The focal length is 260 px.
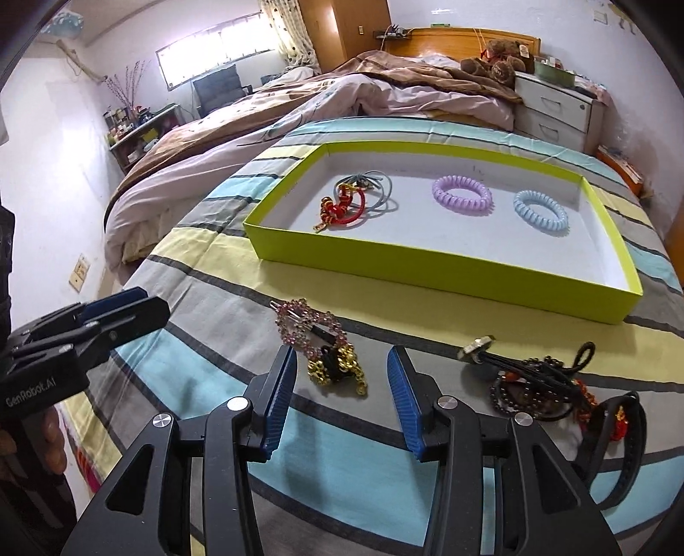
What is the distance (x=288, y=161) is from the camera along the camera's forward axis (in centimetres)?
31.1

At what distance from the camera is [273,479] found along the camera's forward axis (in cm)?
9.8

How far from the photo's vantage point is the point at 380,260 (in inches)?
5.78

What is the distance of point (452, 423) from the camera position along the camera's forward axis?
6.6cm

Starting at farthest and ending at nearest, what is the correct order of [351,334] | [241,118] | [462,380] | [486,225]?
[241,118], [486,225], [351,334], [462,380]

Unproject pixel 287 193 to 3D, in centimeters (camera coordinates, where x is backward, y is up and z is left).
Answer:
(-21.6, 8.2, 4.6)

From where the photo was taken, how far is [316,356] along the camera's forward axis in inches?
5.22

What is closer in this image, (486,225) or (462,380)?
(462,380)

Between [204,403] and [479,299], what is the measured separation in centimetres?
17.3

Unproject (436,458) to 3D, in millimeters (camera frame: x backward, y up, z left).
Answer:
(-63, -51, -29)

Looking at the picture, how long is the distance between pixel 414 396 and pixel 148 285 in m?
0.246

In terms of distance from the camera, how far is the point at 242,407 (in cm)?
7.3

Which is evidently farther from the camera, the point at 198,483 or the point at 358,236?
the point at 358,236

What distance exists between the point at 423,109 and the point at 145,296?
3.236ft

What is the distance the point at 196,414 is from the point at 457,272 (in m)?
0.168

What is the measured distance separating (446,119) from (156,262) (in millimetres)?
1018

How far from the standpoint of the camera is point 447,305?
143mm

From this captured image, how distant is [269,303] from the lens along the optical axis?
0.555ft

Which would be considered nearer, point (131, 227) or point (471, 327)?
point (471, 327)

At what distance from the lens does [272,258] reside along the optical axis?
0.189 metres

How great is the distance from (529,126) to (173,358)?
1.426 m

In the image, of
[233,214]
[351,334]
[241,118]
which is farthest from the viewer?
[241,118]

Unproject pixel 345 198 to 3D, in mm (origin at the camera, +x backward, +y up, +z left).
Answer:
(-204, 71, -4)
